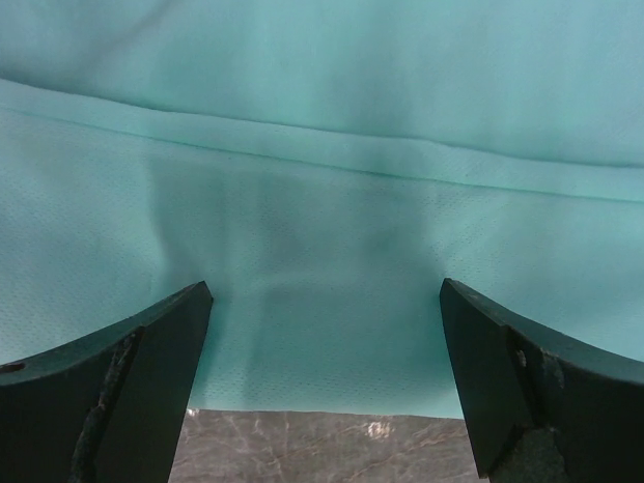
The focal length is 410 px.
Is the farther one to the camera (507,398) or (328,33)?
(328,33)

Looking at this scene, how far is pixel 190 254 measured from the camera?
147 mm

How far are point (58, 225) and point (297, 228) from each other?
8.3cm

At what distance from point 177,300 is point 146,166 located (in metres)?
0.05

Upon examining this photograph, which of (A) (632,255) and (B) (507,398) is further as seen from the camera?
(A) (632,255)

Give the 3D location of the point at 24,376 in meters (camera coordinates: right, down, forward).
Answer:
(-0.050, 0.023, 0.069)

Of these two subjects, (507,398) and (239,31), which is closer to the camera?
(507,398)

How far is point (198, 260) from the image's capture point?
14.8 cm

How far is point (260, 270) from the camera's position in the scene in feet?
0.49

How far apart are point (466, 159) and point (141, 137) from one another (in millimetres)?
118

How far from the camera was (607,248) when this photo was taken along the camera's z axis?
0.16 m

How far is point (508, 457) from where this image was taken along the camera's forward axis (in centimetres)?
9.4

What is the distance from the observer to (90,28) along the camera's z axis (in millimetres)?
140

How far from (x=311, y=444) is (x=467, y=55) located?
0.547 ft

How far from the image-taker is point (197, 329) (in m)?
0.14

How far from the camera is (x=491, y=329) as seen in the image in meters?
0.10

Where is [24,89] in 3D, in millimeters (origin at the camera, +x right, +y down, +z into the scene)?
(-102, -52, 139)

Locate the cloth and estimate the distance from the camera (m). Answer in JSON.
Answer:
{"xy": [323, 251], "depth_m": 0.149}
